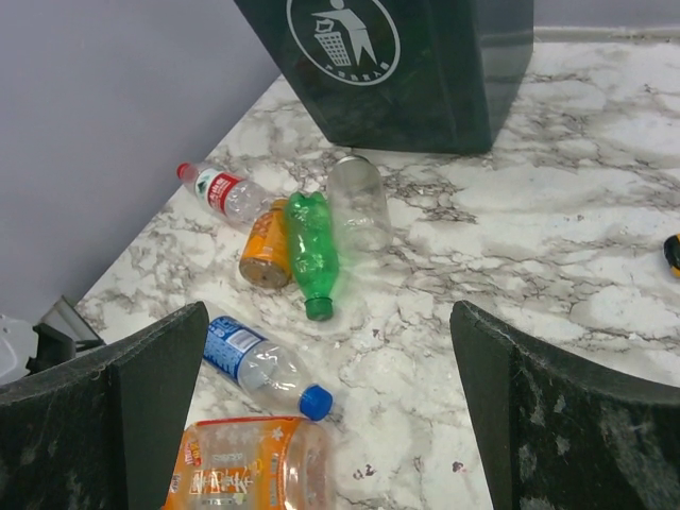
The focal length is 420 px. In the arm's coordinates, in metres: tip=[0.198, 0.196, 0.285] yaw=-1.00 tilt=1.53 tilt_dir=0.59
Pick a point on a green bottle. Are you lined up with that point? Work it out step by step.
Green bottle: at (312, 254)
Where the gripper would land if lowered straight down: (462, 462)
Offset right in the picture ~ -0.122 m
Offset up in the picture ~ 0.220 m
Picture right, in the arm's axes = (cos(yaw), sin(yaw)) = (cos(-1.00), sin(-1.00)) = (0.540, -0.841)
Picture up, in the arm's axes = (-sin(yaw), cos(yaw)) = (0.841, 0.540)
Move = offset right * picture right + offset up * picture up = -0.122 * (0.540, -0.841) + 0.220 * (0.841, 0.540) = (0.119, 0.221) m
New position = tip + move = (0.198, 0.196) + (0.119, 0.221) = (0.317, 0.417) m
Distance to move = sqrt(0.119**2 + 0.221**2) = 0.251 m
Lined up (within 0.02 m)? 0.251 >= 0.02, so no
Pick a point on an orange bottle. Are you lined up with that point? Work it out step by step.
Orange bottle: at (241, 462)
Where the gripper would land if lowered straight down: (462, 462)
Offset right in the picture ~ -0.176 m
Offset up in the picture ~ 0.002 m
Picture right, in the arm's axes = (cos(yaw), sin(yaw)) = (cos(-1.00), sin(-1.00)) = (0.540, -0.841)
Picture up, in the arm's axes = (-sin(yaw), cos(yaw)) = (0.841, 0.540)
Move = offset right * picture right + offset up * picture up = -0.176 * (0.540, -0.841) + 0.002 * (0.841, 0.540) = (-0.093, 0.149) m
New position = tip + move = (0.198, 0.196) + (-0.093, 0.149) = (0.105, 0.345) m
Distance to move = sqrt((-0.093)**2 + 0.149**2) = 0.176 m
Lined up (within 0.02 m)? 0.176 >= 0.02, so no
